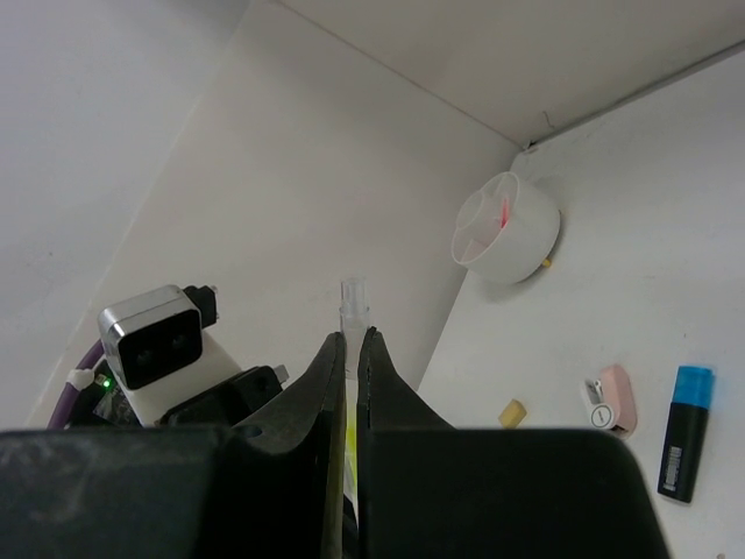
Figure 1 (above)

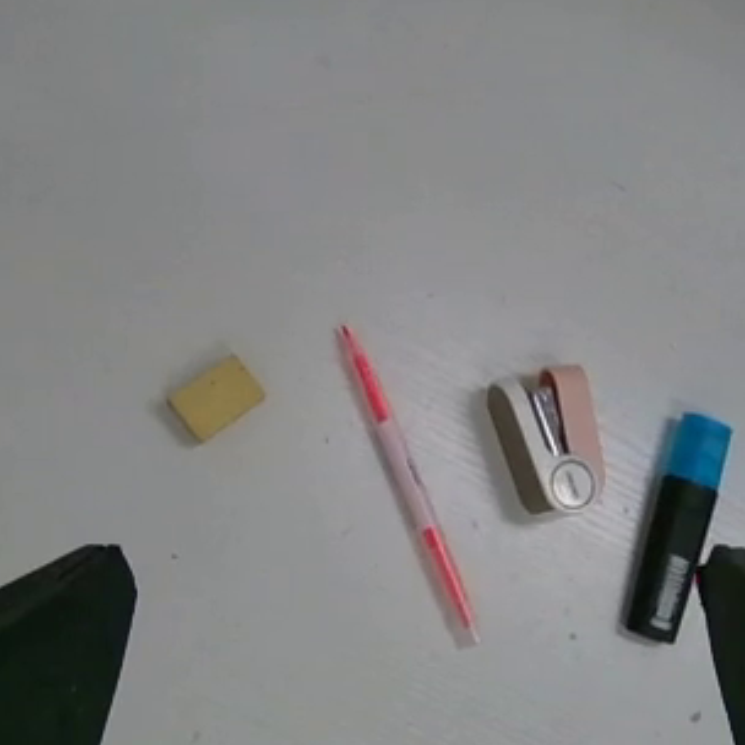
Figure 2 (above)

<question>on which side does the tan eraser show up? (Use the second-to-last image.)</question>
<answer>Right</answer>
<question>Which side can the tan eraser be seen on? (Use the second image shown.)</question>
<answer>Left</answer>
